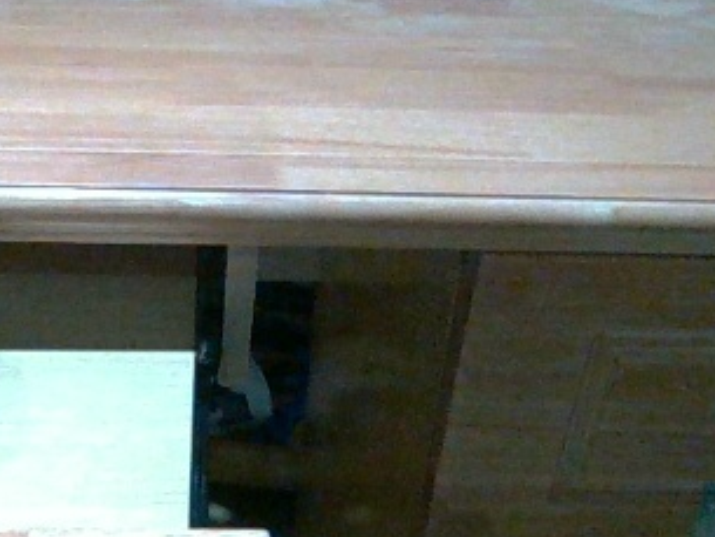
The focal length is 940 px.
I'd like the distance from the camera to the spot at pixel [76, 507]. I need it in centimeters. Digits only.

31.8

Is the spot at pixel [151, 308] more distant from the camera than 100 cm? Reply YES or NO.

NO

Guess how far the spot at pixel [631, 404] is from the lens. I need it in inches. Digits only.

18.6

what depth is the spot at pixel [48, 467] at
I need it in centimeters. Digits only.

33.5

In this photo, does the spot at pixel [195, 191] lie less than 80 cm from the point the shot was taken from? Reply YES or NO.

YES

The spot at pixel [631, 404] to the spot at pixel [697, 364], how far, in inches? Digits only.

1.4

